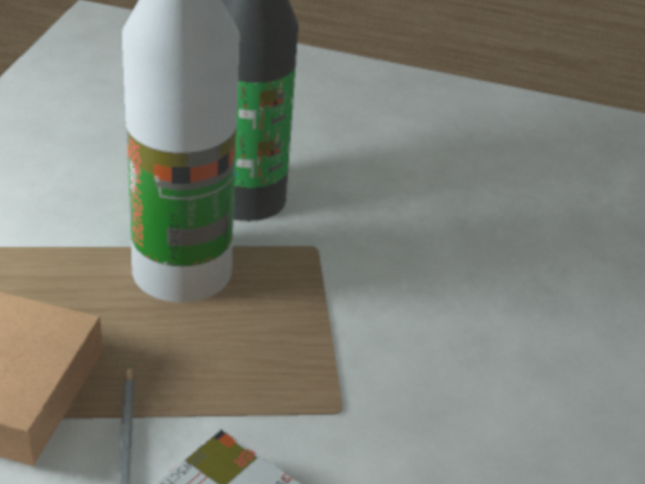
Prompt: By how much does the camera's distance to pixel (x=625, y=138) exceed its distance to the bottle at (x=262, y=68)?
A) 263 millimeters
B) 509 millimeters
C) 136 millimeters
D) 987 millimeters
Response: A) 263 millimeters

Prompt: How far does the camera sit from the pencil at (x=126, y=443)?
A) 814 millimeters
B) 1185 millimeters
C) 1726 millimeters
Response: A) 814 millimeters

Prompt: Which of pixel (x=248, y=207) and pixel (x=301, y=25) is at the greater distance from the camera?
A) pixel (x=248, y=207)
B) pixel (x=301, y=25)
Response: B) pixel (x=301, y=25)

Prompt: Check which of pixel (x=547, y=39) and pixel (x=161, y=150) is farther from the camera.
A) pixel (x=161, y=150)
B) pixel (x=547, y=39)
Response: B) pixel (x=547, y=39)

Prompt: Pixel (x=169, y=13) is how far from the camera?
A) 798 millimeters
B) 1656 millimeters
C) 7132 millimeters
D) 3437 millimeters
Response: A) 798 millimeters

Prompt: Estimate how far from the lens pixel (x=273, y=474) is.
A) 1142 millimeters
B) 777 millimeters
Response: B) 777 millimeters

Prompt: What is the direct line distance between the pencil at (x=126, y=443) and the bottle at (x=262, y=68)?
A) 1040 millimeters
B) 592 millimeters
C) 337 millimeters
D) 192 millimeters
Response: C) 337 millimeters

